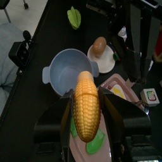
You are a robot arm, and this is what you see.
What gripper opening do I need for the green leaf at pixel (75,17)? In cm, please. 5.0 cm
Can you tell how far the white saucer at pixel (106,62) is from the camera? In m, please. 0.345 m
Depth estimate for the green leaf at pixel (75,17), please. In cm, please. 39.5 cm
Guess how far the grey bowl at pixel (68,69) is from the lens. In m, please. 0.325 m
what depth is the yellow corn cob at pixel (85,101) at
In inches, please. 4.6 in
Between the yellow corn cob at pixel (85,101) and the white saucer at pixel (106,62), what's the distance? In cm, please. 25.3 cm
